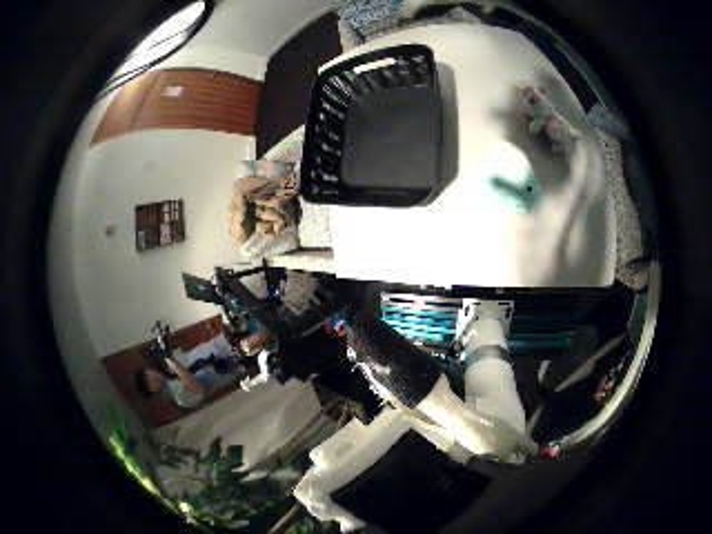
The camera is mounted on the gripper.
What's the 3D distance pixel (234, 312) to pixel (272, 127) (inches)?

90.7 inches.

Give me the range from the camera to pixel (203, 314). I need it in inches.

63.6 inches.

Where along the depth axis is pixel (497, 272), counting from the camera (inches)?

11.1 inches.

